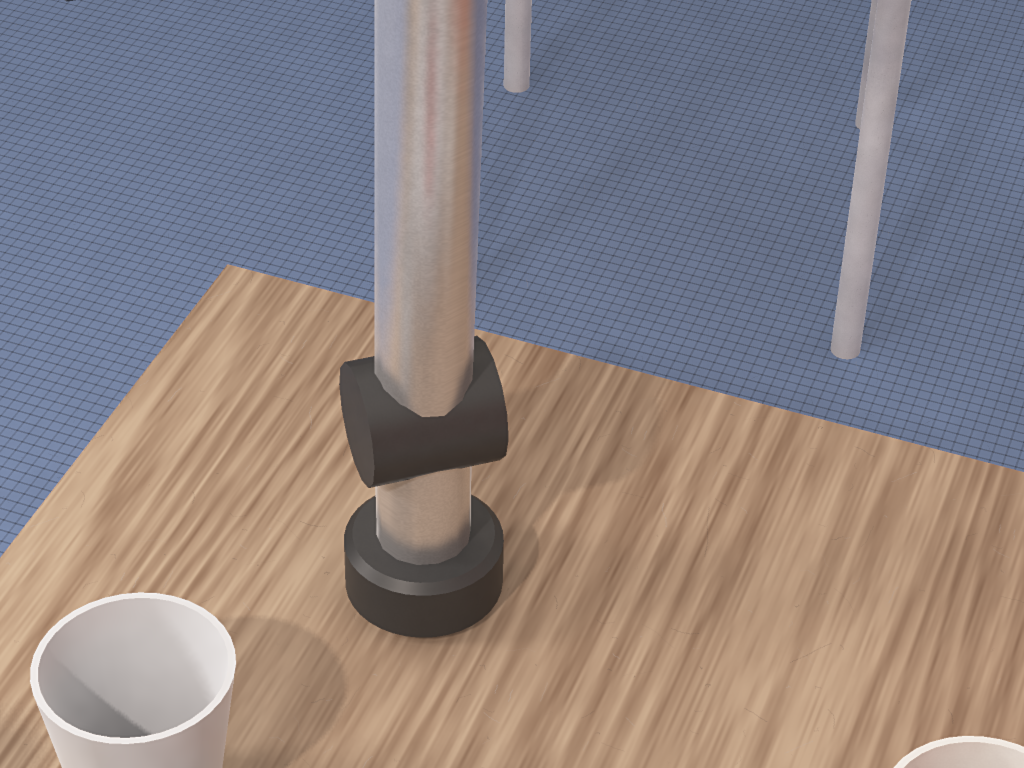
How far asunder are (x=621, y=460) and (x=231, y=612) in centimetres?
21.0

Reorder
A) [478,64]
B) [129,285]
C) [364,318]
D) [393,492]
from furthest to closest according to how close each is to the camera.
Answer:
[129,285], [364,318], [393,492], [478,64]

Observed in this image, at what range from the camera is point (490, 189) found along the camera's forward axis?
98.98 inches

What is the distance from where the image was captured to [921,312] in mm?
2376

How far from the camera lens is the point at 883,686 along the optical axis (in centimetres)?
109.3

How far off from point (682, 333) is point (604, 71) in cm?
45.1

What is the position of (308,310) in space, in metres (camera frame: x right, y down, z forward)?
(-0.107, -0.038, 1.286)

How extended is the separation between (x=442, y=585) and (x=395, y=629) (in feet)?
0.112

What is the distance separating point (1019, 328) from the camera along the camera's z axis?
2.360 metres

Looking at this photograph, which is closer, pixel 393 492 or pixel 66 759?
pixel 66 759

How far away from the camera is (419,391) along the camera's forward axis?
102.6cm

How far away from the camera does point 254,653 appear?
43.35 inches

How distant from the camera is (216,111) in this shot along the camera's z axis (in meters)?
2.610

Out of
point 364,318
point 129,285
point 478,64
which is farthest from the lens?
point 129,285

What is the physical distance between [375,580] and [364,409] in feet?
0.317

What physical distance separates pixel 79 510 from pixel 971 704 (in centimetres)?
42.5

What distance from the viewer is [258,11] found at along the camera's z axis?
2761 millimetres

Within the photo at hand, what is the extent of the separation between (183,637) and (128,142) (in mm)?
1613

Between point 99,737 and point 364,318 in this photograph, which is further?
point 364,318

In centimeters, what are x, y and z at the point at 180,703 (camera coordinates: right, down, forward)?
(-14.0, 13.5, 103.4)

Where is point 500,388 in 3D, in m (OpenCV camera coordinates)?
(-0.005, 0.002, 1.045)

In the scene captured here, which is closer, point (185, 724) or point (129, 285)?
point (185, 724)

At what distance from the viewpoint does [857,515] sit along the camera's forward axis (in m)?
1.176
